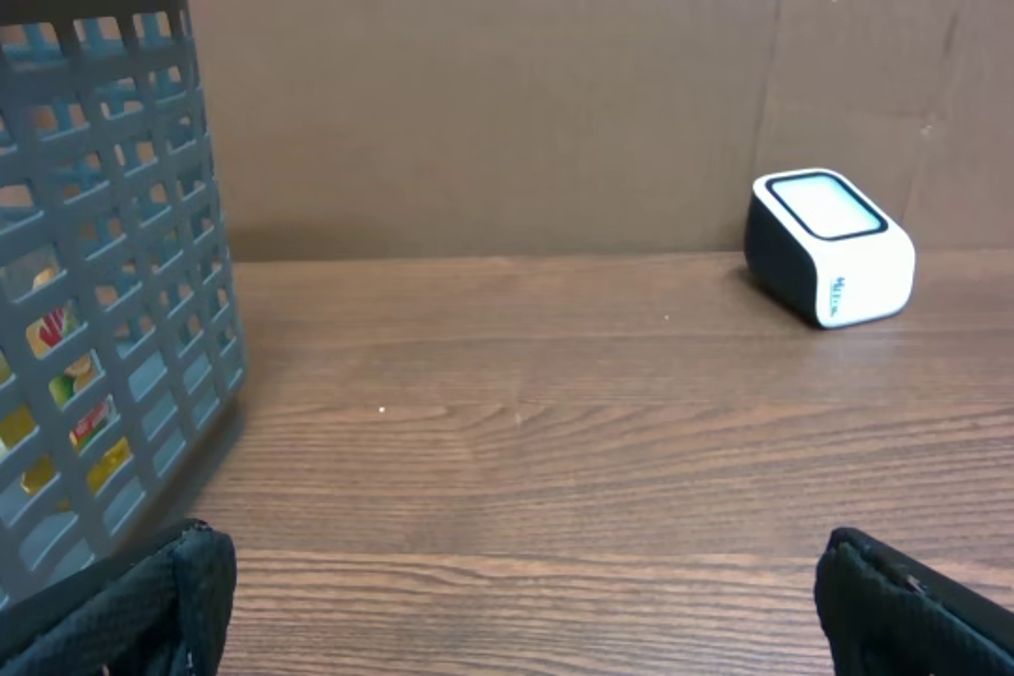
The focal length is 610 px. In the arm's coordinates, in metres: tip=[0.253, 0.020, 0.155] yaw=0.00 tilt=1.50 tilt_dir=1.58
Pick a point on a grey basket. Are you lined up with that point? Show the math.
Grey basket: pixel (83, 66)
Going straight down, the gripper lands: below the picture
Error right in the picture ≈ -0.164 m
Error up in the picture ≈ 0.186 m
Picture right, in the arm's axes = (cos(yaw), sin(yaw)) = (cos(0.00), sin(0.00)) = (1.000, 0.000)
Picture up, in the arm's axes = (-sin(yaw), cos(yaw)) = (0.000, 1.000)
Move = error right × picture right + error up × picture up = -0.164 × (1.000, 0.000) + 0.186 × (0.000, 1.000) = (-0.164, 0.186) m
Goal = tip + move = (0.253, 0.020) + (-0.164, 0.186) = (0.089, 0.206) m
Distance to move = √((-0.164)² + 0.186²) = 0.248 m
Lined up (within 0.02 m)? 0.248 ≥ 0.02, so no
